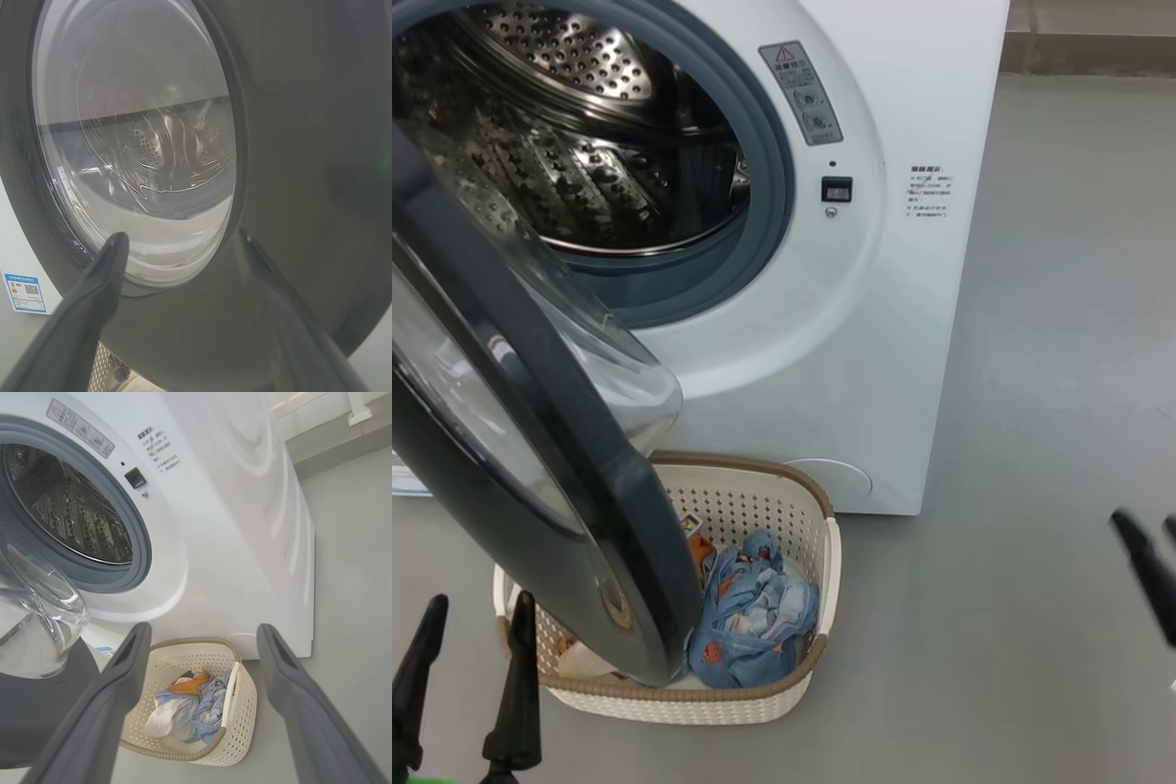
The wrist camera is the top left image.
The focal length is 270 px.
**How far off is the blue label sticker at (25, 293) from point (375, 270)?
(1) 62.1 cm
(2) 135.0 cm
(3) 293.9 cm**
1

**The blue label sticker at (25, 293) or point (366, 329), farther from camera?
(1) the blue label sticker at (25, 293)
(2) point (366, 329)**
1

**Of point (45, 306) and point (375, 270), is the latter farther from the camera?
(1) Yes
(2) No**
2

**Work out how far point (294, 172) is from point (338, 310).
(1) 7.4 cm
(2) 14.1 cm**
1

